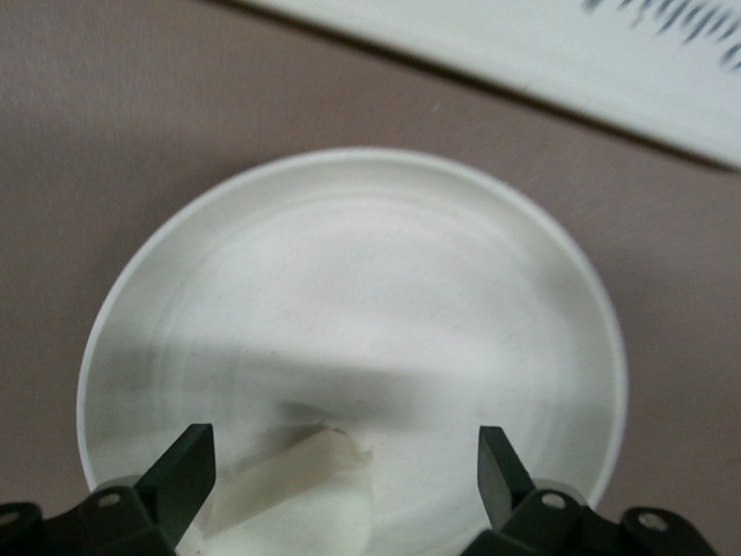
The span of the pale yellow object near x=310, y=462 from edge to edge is 1.8cm.
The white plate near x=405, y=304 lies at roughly 17.9cm from the camera.
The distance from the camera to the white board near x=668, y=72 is 16.3cm.
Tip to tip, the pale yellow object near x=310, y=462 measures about 6.2cm.
